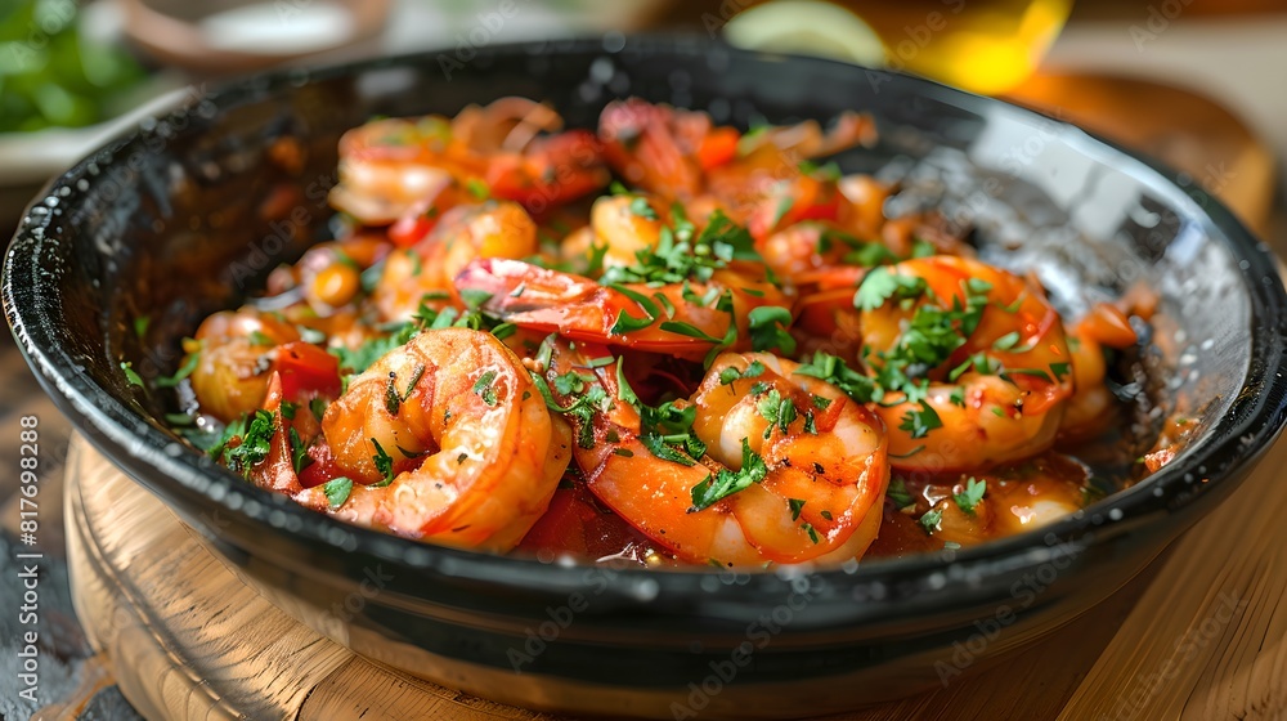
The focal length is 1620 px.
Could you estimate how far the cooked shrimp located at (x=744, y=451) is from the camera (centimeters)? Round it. Its depth is about 28 cm.
